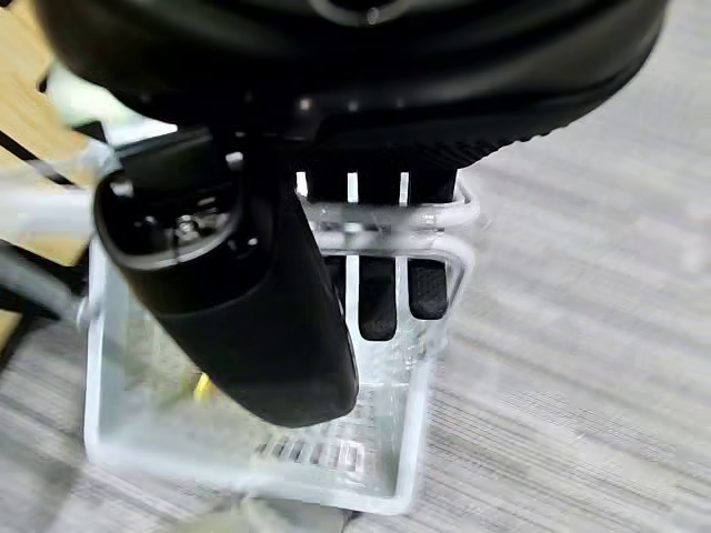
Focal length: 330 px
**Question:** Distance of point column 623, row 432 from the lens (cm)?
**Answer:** 56.7

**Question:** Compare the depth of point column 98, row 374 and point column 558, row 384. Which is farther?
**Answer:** point column 558, row 384

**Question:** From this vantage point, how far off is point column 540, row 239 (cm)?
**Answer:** 67.2

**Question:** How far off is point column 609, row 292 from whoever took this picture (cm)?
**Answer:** 63.8

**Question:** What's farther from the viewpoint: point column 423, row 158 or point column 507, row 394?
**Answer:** point column 507, row 394

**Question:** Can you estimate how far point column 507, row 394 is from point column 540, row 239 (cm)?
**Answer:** 31.0

